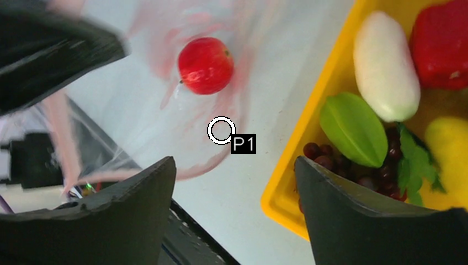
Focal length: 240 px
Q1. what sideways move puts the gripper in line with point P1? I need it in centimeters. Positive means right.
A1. -2.4

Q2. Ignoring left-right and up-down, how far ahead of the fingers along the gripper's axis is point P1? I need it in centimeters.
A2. 16.5

